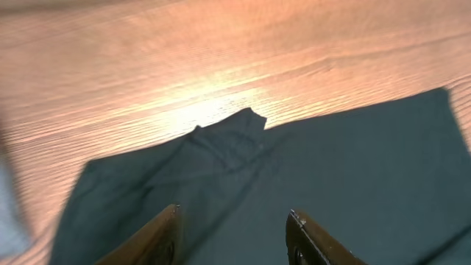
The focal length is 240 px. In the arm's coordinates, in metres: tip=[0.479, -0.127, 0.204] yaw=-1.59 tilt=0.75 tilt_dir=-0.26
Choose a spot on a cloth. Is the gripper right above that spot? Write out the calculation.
Cloth: at (366, 165)
Going straight down, the gripper lands at: (197, 204)
Gap right in the picture ≈ 0.248 m
Gap up in the picture ≈ 0.056 m
Picture right, in the arm's axes = (cos(yaw), sin(yaw)) = (cos(-1.59), sin(-1.59)) = (-0.019, -1.000)
Picture up, in the arm's axes = (-sin(yaw), cos(yaw)) = (1.000, -0.019)
Move = gap right × picture right + gap up × picture up = 0.248 × (-0.019, -1.000) + 0.056 × (1.000, -0.019) = (0.051, -0.249) m
Target = tip + move = (0.479, -0.127) + (0.051, -0.249) = (0.530, -0.376) m
Distance to move = √(0.051² + (-0.249)²) = 0.254 m
Lined up (within 0.02 m)? 0.254 ≥ 0.02, so no
